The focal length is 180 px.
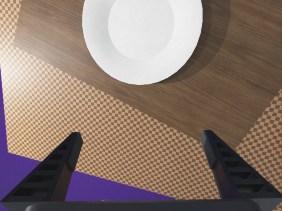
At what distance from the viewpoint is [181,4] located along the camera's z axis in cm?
34.3

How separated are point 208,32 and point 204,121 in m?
0.19

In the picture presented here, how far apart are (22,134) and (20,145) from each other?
1.52 inches

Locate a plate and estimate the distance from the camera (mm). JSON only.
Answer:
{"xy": [141, 36], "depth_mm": 379}

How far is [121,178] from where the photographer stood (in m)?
0.49

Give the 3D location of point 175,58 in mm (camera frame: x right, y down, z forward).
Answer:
(70, -96, 367)

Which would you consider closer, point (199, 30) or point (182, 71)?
point (199, 30)

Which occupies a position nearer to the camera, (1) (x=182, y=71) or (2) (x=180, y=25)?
(2) (x=180, y=25)

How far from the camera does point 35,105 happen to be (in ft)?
1.60

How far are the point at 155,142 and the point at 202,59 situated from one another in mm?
217

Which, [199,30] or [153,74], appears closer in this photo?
[199,30]

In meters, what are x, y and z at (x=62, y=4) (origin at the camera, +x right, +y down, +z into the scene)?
(-0.176, -0.227, 0.401)

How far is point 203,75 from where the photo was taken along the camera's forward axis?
377 mm

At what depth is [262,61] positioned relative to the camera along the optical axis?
347 mm

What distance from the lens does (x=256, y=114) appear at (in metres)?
0.38

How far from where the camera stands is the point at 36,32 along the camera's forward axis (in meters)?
0.43

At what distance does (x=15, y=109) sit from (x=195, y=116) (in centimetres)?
48.8

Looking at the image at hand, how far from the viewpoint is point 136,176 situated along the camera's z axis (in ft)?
1.57
